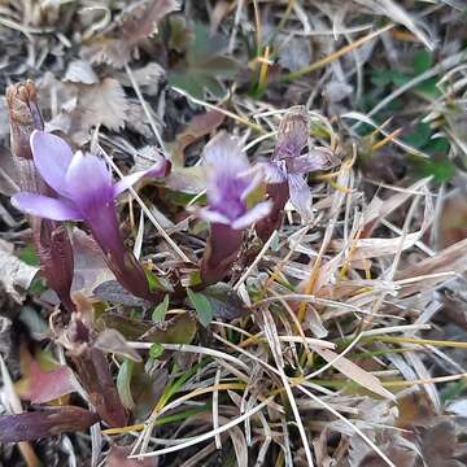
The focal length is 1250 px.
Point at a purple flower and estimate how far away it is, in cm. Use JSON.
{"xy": [87, 201], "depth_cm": 16.5}
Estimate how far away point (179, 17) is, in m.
0.23
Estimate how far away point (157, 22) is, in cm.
22.9
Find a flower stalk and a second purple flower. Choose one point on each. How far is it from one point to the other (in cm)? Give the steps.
Flower stalk: at (33, 180), depth ≈ 17.9 cm
Second purple flower: at (227, 205), depth ≈ 16.0 cm
Difference across the image ≈ 2.7 cm
Depth difference = 17.9 - 16.0 = 1.9 cm
Straight-line distance = √(difference across the image² + depth difference²) = √(2.7² + 1.9²) = 3.3 cm
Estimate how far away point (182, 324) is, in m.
0.18
